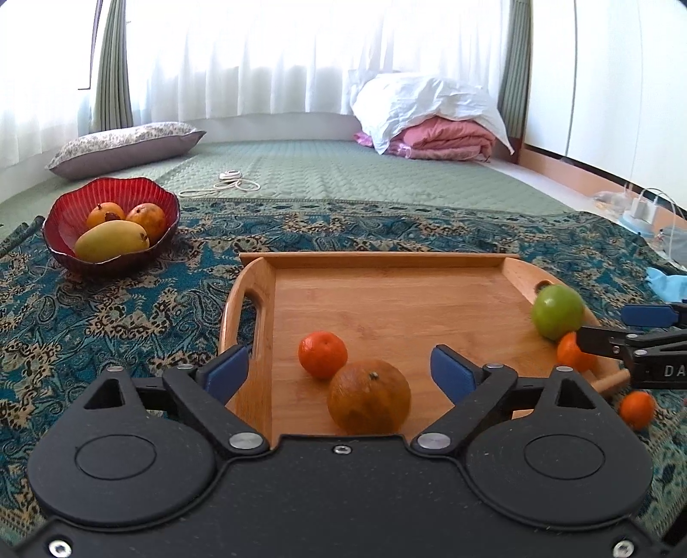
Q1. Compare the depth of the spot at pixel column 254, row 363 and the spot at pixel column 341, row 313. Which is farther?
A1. The spot at pixel column 341, row 313.

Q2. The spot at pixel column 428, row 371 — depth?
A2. Roughly 24.4 centimeters.

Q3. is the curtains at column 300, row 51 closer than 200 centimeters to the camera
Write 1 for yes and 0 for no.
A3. 1

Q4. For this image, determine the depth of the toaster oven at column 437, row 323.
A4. Not in the image.

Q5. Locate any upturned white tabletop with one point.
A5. Not in frame.

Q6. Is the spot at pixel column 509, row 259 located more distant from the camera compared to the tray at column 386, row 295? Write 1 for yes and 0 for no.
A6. 1

